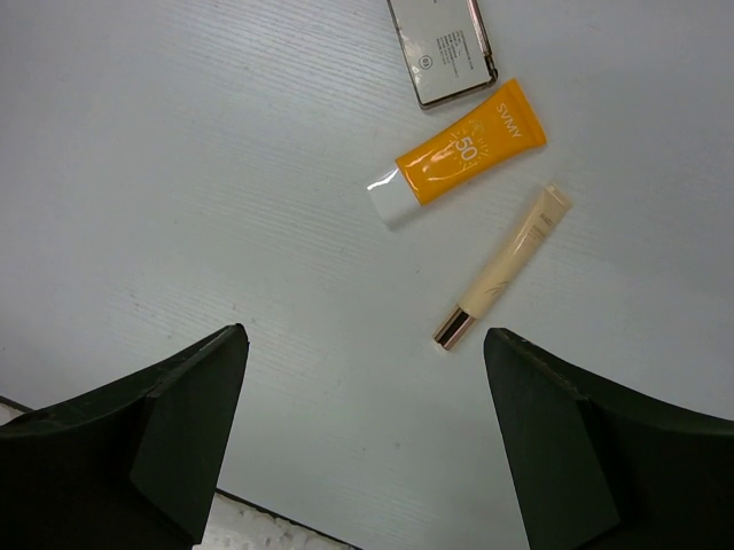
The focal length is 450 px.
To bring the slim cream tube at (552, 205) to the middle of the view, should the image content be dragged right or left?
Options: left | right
left
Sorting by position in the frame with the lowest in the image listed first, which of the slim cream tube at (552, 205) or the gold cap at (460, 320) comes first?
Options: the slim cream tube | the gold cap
the gold cap
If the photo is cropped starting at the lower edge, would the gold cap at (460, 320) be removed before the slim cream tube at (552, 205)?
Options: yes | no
yes
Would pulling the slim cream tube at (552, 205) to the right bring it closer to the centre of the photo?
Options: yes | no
no
